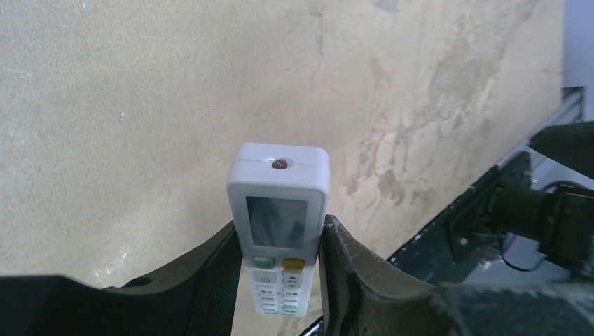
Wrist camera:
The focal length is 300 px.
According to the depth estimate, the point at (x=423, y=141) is 326 millimetres from the camera.
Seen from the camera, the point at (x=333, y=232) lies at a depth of 115 millimetres.
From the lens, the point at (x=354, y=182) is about 283 millimetres away.
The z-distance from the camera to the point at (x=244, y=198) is 103 millimetres.
